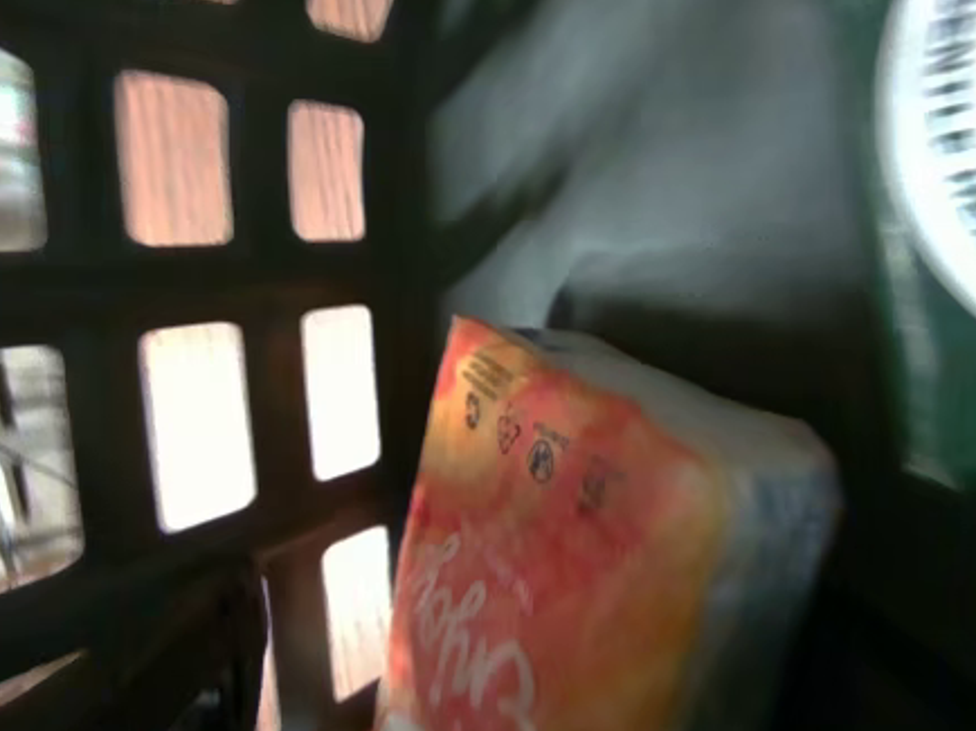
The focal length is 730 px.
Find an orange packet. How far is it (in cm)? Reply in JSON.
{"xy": [565, 540], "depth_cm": 7.7}
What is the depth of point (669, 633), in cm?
6.7
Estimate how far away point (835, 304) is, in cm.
8.4
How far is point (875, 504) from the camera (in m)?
0.08
